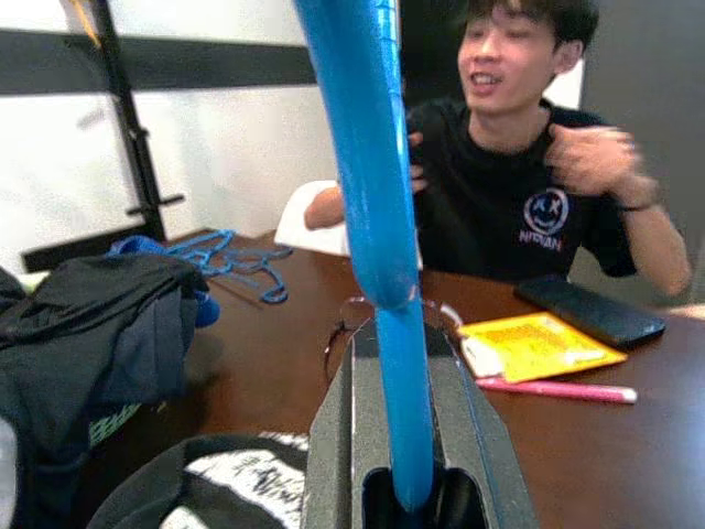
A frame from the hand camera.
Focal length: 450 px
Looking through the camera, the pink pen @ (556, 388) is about 389 millimetres away.
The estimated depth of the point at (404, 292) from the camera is 59 millimetres.
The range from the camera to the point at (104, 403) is 314 millimetres.
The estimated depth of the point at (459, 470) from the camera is 66 millimetres.
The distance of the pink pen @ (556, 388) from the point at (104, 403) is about 363 millimetres.
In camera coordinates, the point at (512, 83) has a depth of 645 millimetres.
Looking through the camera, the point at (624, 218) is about 686 millimetres away.
